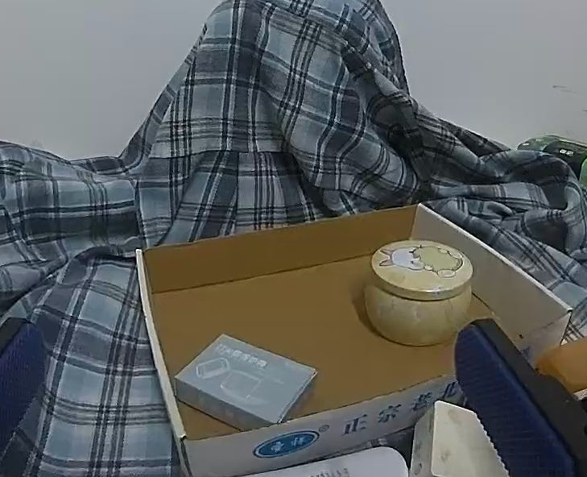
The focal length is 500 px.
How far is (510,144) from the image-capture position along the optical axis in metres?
0.643

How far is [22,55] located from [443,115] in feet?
1.649

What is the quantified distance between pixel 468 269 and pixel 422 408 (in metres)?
0.105

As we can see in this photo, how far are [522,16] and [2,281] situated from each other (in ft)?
2.168

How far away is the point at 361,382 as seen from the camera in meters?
0.286

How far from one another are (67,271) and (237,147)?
0.164 meters

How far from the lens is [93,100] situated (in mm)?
480

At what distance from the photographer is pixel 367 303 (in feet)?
1.073

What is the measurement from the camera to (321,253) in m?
0.396

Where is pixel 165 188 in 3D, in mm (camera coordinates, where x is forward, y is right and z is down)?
(373, -99, -37)

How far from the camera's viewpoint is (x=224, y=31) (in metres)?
0.347

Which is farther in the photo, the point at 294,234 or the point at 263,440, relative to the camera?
the point at 294,234

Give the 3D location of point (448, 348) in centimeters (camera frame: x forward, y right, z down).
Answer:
(31.1, 10.2, 7.4)

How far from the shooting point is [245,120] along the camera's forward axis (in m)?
0.384

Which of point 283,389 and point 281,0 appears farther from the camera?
point 281,0

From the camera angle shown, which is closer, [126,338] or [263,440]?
[263,440]

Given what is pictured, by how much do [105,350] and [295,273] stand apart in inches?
6.24

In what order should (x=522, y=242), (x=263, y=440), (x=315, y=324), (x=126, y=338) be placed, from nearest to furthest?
(x=263, y=440) → (x=126, y=338) → (x=315, y=324) → (x=522, y=242)

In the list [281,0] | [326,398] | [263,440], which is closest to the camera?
[263,440]

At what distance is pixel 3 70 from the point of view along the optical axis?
0.439m

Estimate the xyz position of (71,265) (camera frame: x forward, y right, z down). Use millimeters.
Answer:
(342, -163, 23)

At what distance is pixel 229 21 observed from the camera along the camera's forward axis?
0.348 metres

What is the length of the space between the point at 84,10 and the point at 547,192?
50.0 cm
